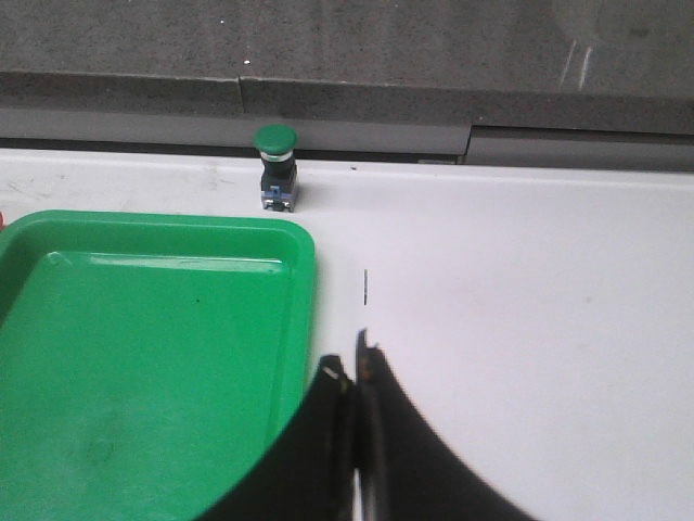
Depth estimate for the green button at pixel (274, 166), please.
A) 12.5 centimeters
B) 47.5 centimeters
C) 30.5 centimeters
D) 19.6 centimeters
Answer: B
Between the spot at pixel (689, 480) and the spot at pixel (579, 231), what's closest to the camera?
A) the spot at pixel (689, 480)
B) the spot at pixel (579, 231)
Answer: A
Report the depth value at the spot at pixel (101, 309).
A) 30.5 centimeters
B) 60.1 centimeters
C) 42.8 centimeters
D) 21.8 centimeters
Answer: C
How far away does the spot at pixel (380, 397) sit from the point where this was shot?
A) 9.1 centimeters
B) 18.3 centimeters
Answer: A
